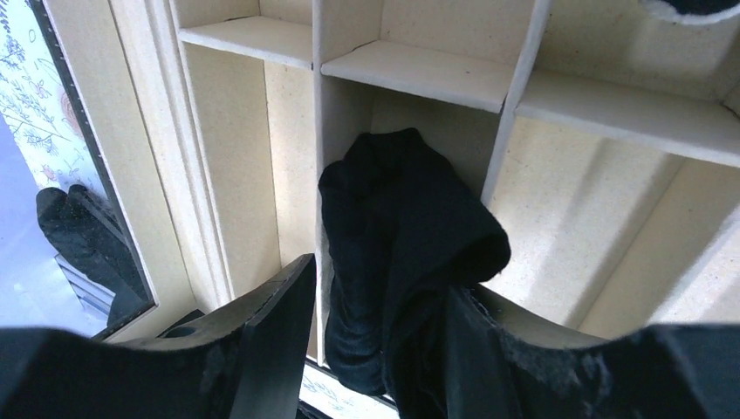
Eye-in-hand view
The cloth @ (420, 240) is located 0.038 m from the end effector's fingertips.
